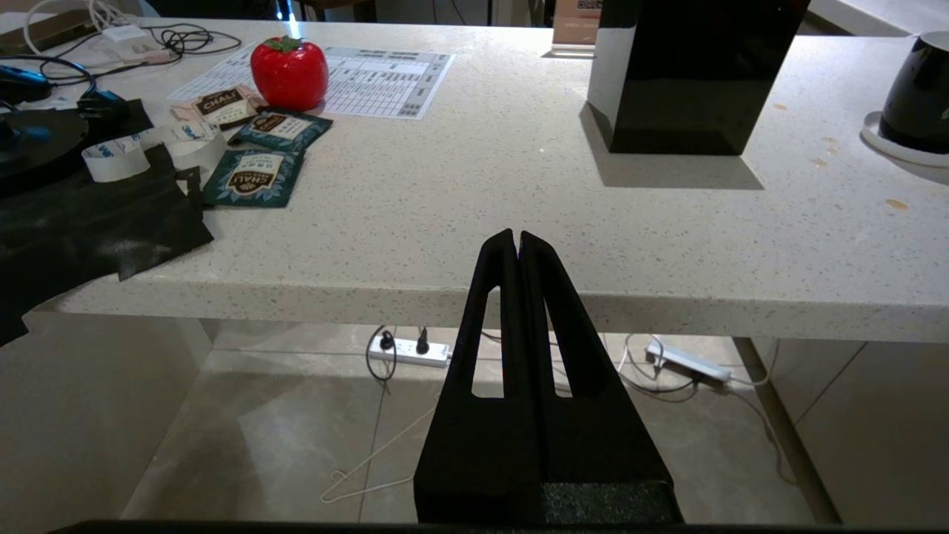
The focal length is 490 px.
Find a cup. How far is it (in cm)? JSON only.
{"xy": [914, 123], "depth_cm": 46.5}
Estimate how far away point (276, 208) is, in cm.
40.2
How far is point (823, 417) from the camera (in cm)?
102.0
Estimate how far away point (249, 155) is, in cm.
44.6
